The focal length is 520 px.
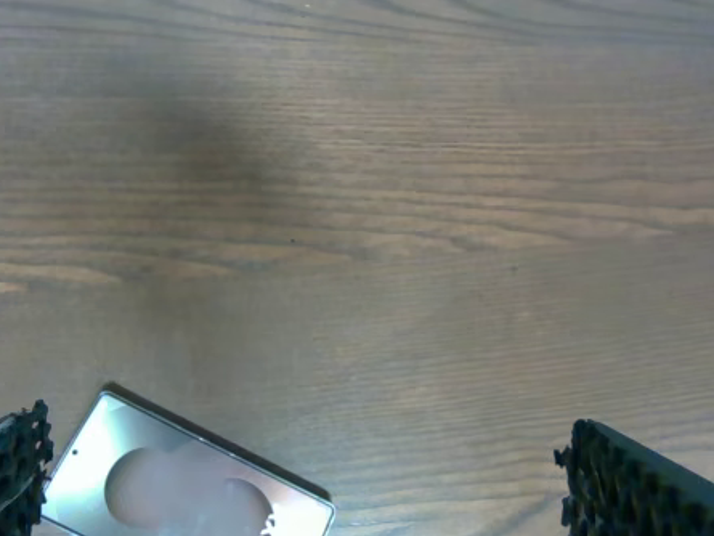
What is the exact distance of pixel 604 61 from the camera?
508mm

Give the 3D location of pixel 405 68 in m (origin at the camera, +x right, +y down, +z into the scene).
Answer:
(0.040, -0.170, 0.446)

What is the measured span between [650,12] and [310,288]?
461 mm

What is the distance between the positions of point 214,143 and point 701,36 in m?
0.509

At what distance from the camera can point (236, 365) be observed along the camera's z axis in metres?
0.343

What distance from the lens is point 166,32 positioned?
397mm

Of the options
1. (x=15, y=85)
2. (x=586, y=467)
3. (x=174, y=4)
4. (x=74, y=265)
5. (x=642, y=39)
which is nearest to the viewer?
(x=586, y=467)

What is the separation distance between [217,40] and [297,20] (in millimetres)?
72

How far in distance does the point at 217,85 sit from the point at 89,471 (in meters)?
0.284

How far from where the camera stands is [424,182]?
1.376ft

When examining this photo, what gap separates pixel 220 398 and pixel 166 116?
0.689 feet

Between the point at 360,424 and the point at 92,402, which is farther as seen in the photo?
the point at 360,424

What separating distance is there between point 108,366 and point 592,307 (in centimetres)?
36.2

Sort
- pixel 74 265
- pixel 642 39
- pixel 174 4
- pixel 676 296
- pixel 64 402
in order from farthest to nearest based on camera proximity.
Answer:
pixel 642 39
pixel 676 296
pixel 174 4
pixel 74 265
pixel 64 402

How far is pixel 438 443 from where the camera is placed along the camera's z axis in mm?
365

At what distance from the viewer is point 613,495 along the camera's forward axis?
0.085 metres

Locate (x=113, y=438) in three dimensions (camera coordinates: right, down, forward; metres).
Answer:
(-0.146, 0.103, 0.301)

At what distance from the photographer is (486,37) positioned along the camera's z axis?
47.9 centimetres

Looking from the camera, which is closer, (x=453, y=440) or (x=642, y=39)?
(x=453, y=440)

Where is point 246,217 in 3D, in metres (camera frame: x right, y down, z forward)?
(-0.081, -0.036, 0.372)

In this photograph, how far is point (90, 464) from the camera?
29.5 cm

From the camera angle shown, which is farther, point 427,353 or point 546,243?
point 546,243

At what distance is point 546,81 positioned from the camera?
0.482 m
